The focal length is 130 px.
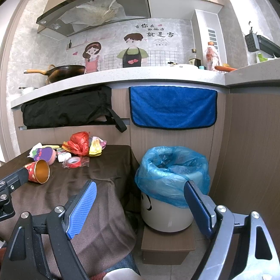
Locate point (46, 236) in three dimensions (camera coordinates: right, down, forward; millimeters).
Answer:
(-168, 169, 144)

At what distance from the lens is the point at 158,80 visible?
1.580 ft

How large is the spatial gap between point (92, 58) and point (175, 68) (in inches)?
36.66

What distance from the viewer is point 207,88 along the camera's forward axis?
47.0 centimetres

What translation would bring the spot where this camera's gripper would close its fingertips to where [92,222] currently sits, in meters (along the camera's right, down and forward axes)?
(-0.095, 0.117, 0.083)

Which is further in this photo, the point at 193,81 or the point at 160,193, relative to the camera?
the point at 193,81

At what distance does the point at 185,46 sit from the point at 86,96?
2.998 ft

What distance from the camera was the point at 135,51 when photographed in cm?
94.3

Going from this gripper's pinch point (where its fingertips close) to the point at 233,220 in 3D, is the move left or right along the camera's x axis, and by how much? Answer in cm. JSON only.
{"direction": "right", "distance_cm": 5.5}

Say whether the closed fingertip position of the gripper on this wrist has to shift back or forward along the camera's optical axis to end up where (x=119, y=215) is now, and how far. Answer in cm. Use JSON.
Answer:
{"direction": "forward", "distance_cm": 14.1}

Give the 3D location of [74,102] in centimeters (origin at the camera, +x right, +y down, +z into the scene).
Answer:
(-30.5, -17.7, 54.9)

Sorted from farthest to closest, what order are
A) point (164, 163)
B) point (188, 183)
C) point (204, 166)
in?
point (164, 163) > point (204, 166) > point (188, 183)

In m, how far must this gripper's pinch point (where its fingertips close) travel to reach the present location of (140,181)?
0.29

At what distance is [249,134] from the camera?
1.024ft

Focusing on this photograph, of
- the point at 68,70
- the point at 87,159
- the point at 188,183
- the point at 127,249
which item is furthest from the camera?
the point at 68,70

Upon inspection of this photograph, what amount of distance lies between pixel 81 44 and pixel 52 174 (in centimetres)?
126.1

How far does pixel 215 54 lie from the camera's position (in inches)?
22.67

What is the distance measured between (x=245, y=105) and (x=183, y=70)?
0.26 meters

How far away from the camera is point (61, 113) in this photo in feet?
1.84

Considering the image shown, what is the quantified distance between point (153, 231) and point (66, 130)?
624mm

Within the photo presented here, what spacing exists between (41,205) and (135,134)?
1.443ft

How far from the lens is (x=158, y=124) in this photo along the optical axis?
517mm

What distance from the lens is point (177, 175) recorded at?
0.34 m

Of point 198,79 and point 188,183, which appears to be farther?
point 198,79

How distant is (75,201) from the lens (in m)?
0.08

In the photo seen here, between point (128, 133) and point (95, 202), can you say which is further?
point (128, 133)

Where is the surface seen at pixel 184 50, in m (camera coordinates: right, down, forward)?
(0.370, -0.748, 0.880)
